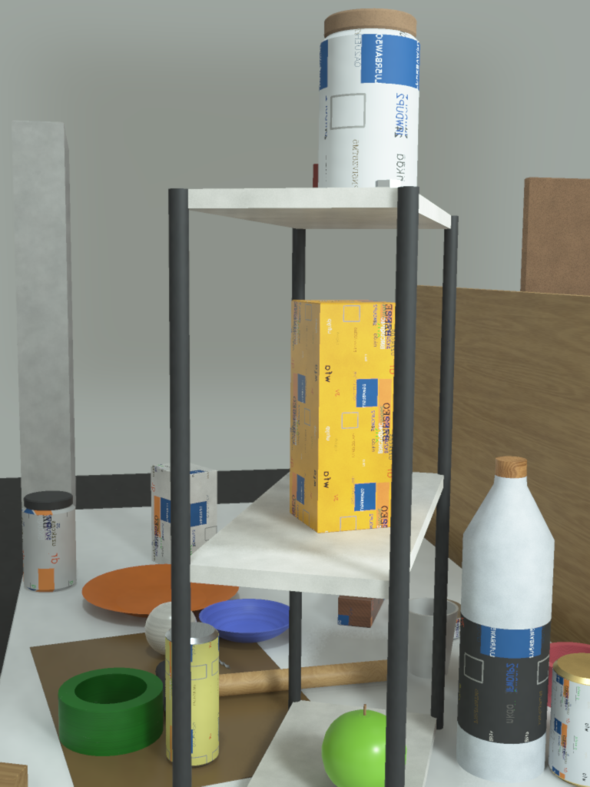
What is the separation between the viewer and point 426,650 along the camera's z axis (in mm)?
1192

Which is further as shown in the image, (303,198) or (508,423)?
(508,423)

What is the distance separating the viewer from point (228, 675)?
3.743 ft

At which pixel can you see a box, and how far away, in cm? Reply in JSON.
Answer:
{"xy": [341, 413], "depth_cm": 79.4}

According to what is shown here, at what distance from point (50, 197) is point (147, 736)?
204.5cm

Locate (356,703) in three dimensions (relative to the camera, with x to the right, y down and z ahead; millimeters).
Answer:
(71, 355, 1130)

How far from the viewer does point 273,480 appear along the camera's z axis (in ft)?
18.12

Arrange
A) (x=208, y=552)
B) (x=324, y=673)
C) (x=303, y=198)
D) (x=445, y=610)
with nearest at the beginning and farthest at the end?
(x=303, y=198)
(x=208, y=552)
(x=445, y=610)
(x=324, y=673)

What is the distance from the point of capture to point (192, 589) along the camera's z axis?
151.3 centimetres

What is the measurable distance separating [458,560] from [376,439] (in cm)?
103.4

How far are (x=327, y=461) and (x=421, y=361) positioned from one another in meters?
1.19

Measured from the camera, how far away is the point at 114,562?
5.444 ft

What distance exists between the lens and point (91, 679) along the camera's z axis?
107.7cm

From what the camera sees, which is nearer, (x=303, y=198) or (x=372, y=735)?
(x=303, y=198)

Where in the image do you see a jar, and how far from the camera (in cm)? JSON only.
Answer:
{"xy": [49, 541], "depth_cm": 148.9}

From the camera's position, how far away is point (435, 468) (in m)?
1.89

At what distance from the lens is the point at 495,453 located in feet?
5.28

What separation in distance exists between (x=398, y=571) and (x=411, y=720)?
1.484 ft

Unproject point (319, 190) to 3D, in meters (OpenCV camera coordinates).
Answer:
(0.016, -0.136, 0.660)
